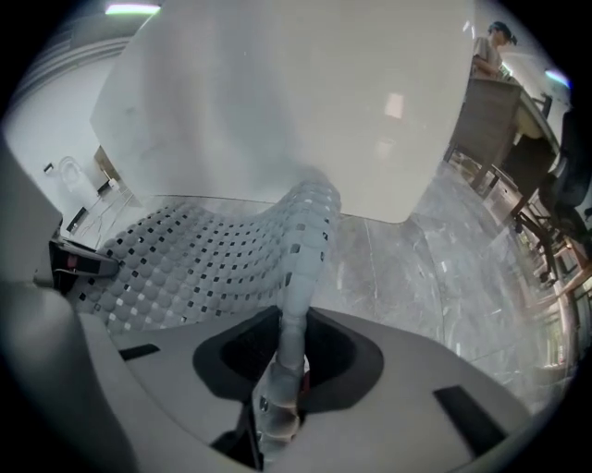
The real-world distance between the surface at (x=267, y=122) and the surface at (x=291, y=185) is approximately 0.143m.
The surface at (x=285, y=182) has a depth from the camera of 0.313m.
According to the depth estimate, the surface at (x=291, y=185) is 0.315m from the camera.
